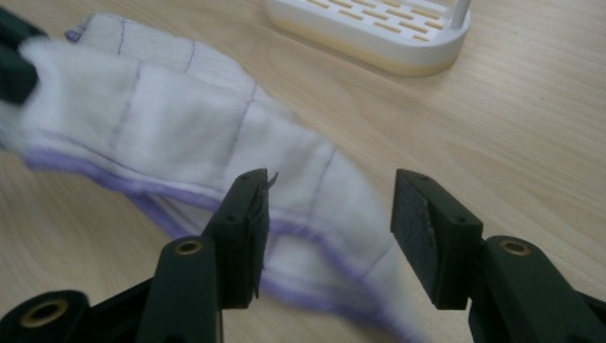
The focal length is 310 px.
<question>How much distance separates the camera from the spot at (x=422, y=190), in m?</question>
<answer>~0.085 meters.</answer>
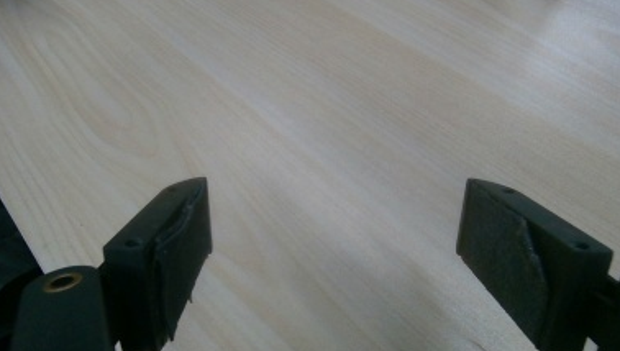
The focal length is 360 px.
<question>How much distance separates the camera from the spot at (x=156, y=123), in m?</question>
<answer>~0.167 meters.</answer>
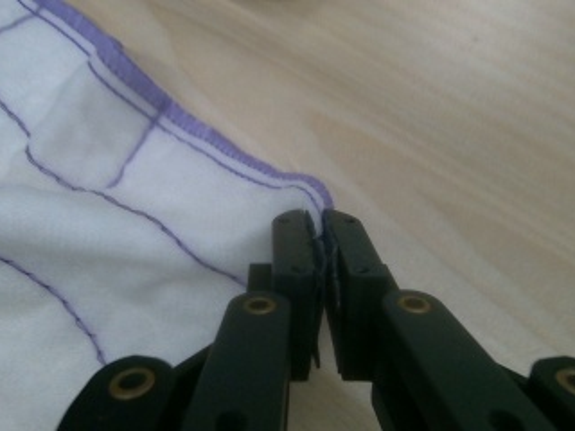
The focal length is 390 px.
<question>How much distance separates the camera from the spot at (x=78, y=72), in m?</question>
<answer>~0.144 meters.</answer>
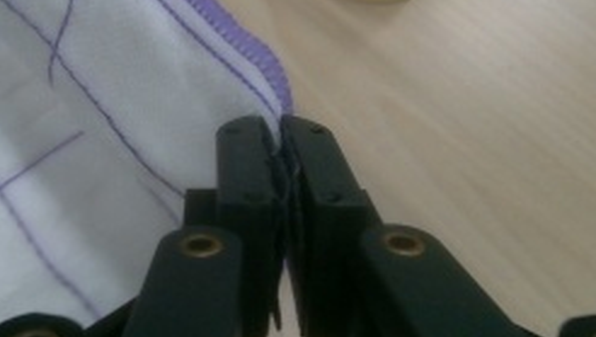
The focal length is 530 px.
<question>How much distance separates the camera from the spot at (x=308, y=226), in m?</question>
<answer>~0.082 meters.</answer>
